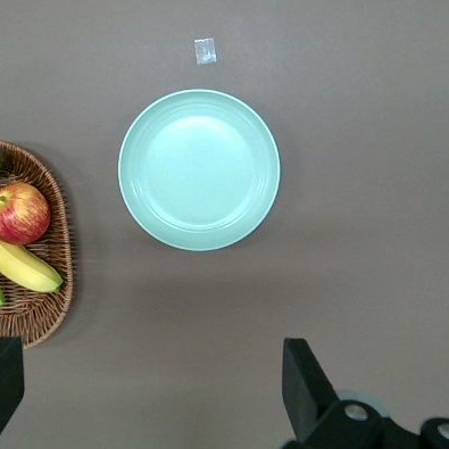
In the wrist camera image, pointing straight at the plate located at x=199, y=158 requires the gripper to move up.
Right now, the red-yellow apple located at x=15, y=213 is 15 inches from the gripper tips.
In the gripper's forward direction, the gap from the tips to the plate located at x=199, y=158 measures 16 inches.
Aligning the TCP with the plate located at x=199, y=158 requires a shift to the right.
